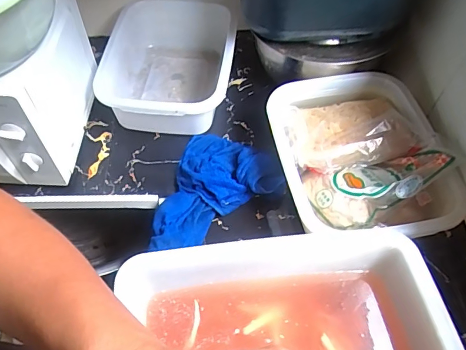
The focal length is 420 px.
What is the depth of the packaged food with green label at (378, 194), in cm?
61.6
